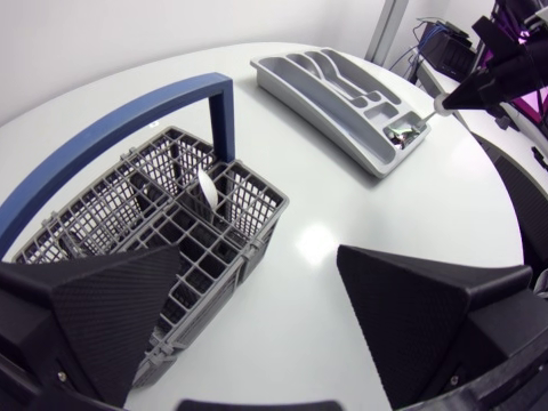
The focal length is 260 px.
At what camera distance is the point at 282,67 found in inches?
20.85

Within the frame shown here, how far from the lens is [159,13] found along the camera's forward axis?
451 mm

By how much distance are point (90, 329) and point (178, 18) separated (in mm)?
701

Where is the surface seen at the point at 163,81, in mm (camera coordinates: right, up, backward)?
(-244, 274, -490)

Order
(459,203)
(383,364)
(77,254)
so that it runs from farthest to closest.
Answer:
(459,203)
(77,254)
(383,364)

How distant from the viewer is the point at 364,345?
268 mm

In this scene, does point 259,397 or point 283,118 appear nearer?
point 259,397

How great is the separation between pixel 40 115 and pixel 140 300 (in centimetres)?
60.7

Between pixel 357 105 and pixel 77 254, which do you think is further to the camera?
pixel 357 105

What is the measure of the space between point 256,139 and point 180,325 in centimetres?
34.0

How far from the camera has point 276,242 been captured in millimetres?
328

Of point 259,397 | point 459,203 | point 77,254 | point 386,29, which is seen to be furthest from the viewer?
point 386,29

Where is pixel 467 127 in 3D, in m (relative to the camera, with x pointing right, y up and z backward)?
(0.673, 0.251, -0.678)

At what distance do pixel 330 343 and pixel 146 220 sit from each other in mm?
235

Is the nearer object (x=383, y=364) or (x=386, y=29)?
(x=383, y=364)

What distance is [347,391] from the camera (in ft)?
0.766

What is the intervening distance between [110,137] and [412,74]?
149.6cm

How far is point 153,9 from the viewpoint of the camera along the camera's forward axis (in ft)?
1.422

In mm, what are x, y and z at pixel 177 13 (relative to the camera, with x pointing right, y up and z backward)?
(-236, 479, -482)

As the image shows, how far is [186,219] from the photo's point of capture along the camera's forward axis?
196 mm

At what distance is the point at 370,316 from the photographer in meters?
0.082

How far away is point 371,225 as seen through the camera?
1.208 ft

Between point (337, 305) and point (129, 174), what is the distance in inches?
10.59
